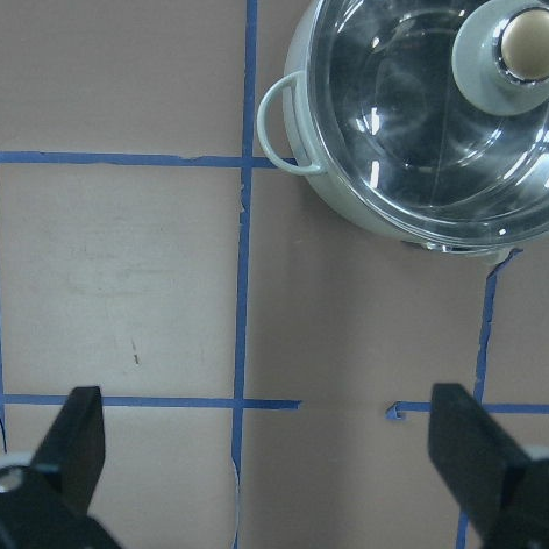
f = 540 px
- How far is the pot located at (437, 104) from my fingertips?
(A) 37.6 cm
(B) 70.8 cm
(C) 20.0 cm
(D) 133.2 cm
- A
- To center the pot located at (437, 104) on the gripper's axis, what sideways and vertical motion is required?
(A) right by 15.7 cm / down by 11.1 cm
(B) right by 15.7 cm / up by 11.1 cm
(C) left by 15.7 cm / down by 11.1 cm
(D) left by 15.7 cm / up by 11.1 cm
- B
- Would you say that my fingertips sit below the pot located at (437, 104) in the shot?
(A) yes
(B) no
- A
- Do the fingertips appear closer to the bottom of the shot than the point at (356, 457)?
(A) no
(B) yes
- A
